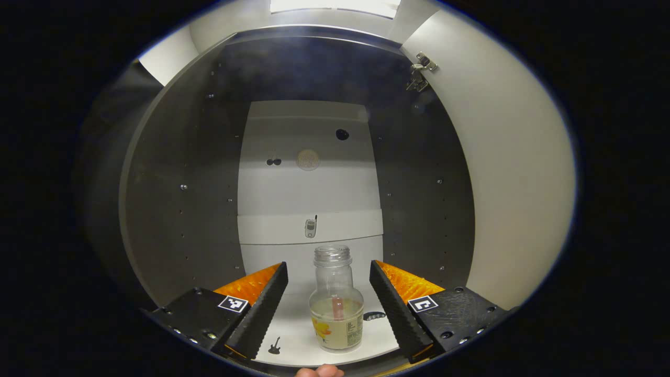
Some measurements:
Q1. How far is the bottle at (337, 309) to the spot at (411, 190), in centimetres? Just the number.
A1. 24.3

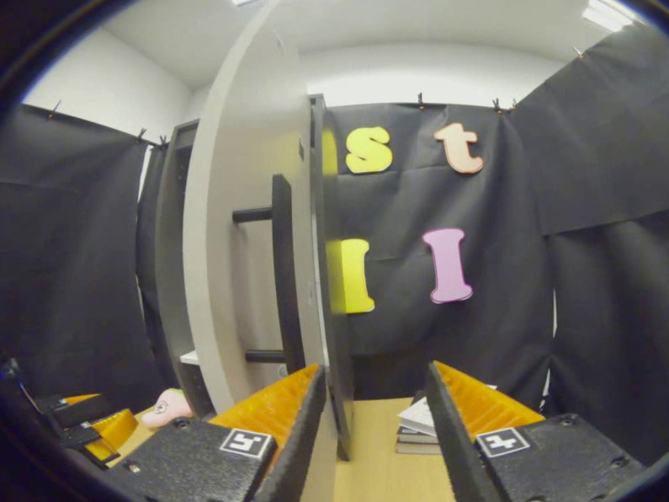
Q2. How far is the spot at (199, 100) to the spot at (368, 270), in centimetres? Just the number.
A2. 182.3

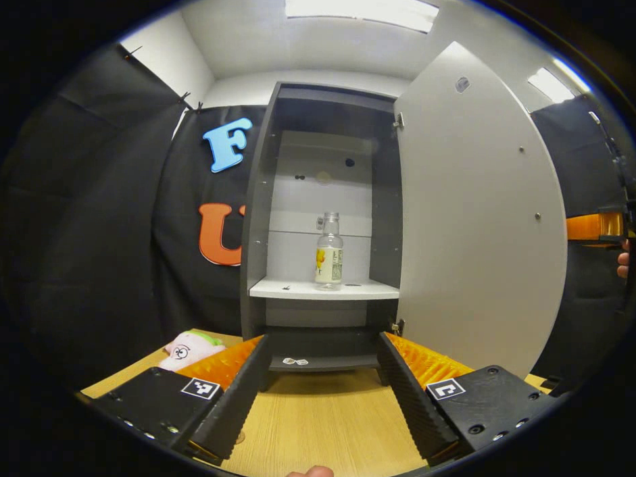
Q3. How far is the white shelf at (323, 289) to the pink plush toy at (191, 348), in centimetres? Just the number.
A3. 45.8

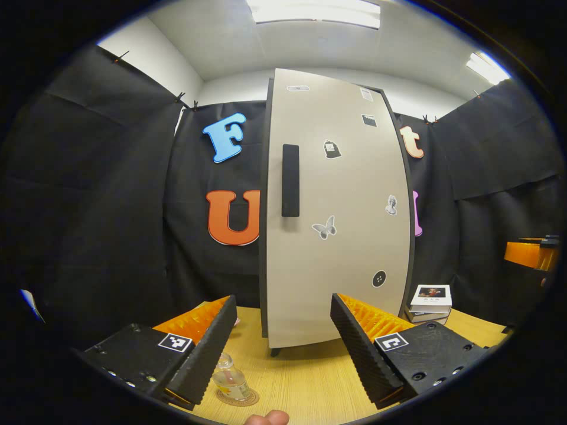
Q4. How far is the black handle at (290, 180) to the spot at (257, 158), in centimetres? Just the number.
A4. 65.1

